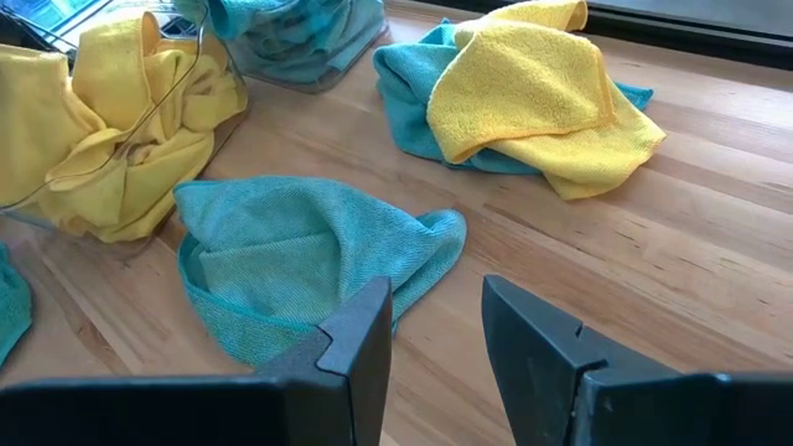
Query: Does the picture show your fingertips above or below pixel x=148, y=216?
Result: below
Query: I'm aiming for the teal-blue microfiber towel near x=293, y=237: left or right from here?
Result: left
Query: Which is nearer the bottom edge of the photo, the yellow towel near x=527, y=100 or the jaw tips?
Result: the jaw tips
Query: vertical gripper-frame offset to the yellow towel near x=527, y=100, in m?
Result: 0.035 up
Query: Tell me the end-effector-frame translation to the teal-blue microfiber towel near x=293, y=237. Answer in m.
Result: 0.101 left; 0.069 down; 0.205 forward
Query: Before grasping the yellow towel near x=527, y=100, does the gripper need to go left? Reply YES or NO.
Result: NO
